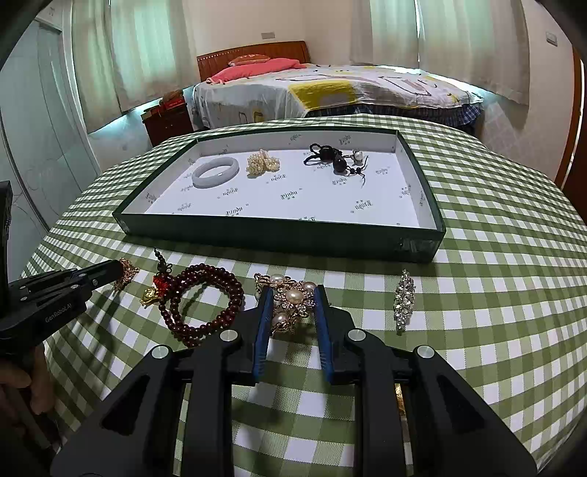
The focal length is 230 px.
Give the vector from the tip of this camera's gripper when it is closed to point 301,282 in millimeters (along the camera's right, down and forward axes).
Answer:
(3, -10, 2)

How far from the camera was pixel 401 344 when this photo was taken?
114 mm

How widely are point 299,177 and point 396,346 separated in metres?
0.205

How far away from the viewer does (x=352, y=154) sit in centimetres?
28.0

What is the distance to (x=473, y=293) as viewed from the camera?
0.126 meters

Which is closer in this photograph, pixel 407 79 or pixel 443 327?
pixel 443 327

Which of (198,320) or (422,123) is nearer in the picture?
(198,320)

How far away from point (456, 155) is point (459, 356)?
0.328 metres

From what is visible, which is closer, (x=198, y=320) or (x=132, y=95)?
(x=198, y=320)

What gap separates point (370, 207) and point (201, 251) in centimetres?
16.1

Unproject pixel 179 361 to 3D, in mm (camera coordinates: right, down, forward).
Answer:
(-40, 44, 64)

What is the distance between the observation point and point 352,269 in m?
0.160

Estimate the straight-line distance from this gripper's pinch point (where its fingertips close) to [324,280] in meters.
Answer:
0.034

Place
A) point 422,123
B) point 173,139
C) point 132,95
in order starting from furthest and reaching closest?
point 132,95, point 173,139, point 422,123

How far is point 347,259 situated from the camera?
0.167 meters

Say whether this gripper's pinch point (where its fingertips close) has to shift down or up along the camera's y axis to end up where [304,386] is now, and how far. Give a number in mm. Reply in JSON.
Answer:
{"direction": "down", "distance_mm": 46}

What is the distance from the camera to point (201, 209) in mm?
237

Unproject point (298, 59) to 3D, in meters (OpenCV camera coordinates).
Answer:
(0.066, -2.183, 2.152)

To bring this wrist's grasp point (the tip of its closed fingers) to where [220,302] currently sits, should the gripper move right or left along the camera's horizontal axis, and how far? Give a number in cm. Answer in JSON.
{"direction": "left", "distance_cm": 5.3}

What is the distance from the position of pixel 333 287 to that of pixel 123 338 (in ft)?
0.564

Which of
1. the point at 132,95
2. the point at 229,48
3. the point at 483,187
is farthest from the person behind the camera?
the point at 229,48

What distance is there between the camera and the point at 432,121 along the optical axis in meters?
0.814

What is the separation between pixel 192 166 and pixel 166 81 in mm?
2257

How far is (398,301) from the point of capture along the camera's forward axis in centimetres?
13.2

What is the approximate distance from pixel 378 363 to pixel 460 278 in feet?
0.415

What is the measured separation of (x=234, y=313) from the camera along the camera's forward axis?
13.7 centimetres

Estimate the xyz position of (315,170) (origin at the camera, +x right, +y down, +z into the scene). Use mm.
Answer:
(27, -81, 267)
